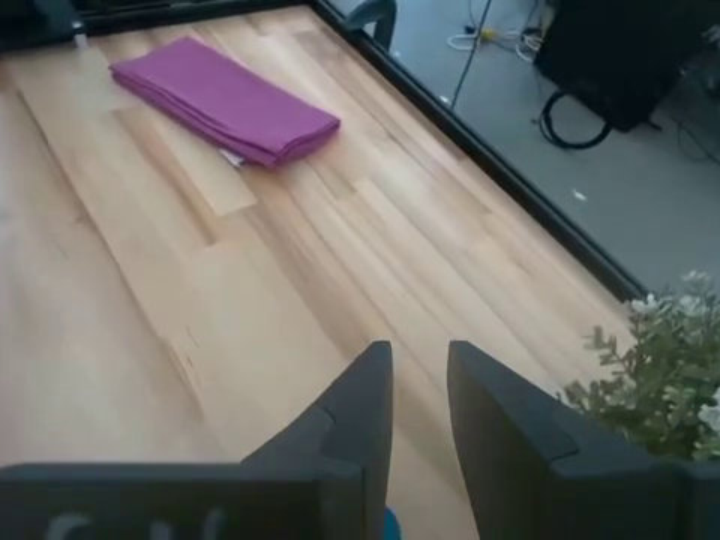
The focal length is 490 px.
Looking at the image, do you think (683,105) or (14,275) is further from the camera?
(683,105)

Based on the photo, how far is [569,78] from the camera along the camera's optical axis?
7.491 ft

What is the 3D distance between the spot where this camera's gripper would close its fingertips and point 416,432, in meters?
0.280

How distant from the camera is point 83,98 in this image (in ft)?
1.668

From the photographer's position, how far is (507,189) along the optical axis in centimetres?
54.6

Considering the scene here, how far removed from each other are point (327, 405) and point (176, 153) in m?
0.469

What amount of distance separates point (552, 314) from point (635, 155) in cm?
210.4

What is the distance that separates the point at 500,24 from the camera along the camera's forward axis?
261.5 centimetres

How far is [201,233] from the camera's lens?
0.437 m

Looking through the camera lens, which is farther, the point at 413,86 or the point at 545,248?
the point at 413,86

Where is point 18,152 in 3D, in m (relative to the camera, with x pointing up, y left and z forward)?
(0.107, 0.311, 0.453)

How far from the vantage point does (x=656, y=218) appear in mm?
1936

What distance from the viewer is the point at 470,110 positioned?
2.130m

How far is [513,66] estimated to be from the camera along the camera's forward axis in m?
2.414

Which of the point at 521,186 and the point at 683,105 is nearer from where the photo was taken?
the point at 521,186

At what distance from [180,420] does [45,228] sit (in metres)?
0.207

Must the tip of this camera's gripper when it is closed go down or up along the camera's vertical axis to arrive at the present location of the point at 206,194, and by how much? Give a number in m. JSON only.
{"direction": "up", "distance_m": 0.090}

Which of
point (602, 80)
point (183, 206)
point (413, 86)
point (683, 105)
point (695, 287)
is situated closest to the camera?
point (695, 287)

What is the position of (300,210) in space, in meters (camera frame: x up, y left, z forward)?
(0.057, 0.057, 0.474)

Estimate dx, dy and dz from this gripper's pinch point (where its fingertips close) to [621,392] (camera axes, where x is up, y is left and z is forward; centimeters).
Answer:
(-4.7, -12.6, 14.5)

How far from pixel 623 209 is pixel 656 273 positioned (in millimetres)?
314

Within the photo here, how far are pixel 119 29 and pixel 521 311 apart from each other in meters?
0.560

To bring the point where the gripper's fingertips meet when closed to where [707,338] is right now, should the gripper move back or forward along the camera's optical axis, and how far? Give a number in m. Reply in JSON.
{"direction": "forward", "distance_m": 0.133}

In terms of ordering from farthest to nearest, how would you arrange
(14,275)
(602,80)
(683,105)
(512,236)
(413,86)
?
(683,105)
(602,80)
(413,86)
(512,236)
(14,275)

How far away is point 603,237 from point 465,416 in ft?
6.414

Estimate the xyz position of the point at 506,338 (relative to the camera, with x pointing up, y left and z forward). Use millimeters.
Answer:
(-61, -132, 431)

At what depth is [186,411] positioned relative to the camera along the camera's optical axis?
13.61 inches
